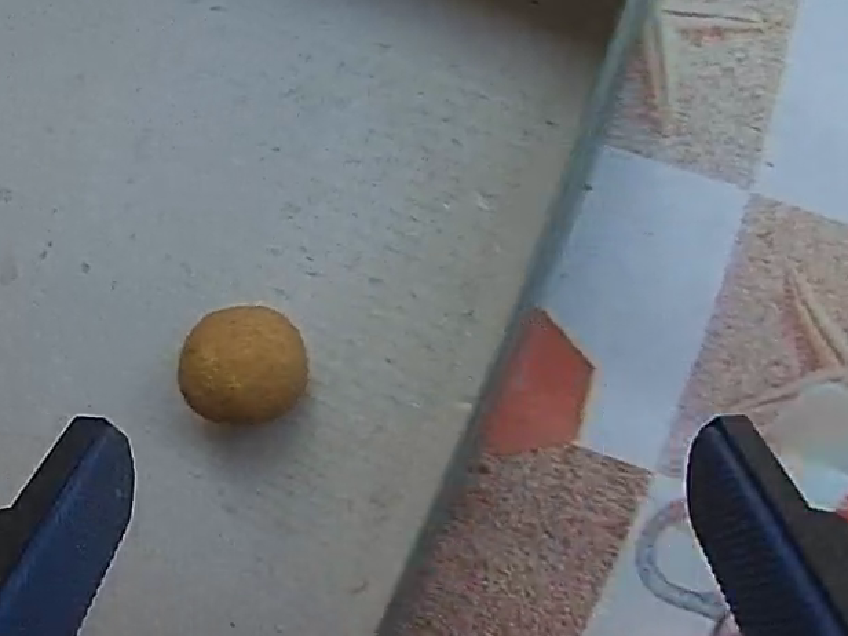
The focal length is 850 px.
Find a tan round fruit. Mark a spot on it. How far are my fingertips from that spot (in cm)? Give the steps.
Where the fingertips would meet: pixel (414, 441), depth ~ 12.9 cm
Tan round fruit: pixel (240, 371), depth ~ 17.3 cm
Ahead = object depth - fingertip depth = 17.3 - 12.9 = 4.4 cm
Right of the fingertips ~ -3.6 cm
Down from the fingertips ~ -0.2 cm
Total distance = sqrt(ahead**2 + right**2 + down**2) = sqrt(4.4**2 + (-3.6)**2 + (-0.2)**2) = 5.7 cm
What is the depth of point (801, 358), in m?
0.165
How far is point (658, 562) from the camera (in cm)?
16.9
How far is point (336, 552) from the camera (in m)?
0.185
